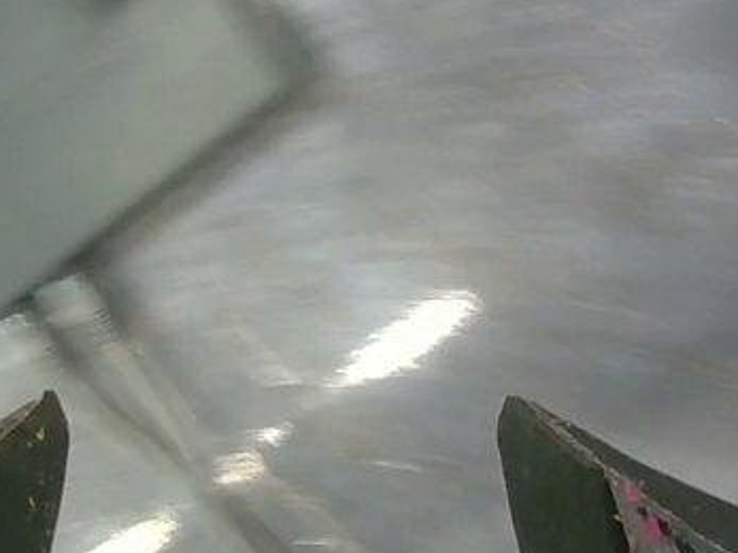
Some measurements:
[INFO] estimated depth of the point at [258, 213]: 29 cm
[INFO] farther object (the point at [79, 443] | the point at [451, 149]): The point at [79, 443]
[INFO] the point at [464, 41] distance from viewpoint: 27 cm
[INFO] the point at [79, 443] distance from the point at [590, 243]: 21 cm
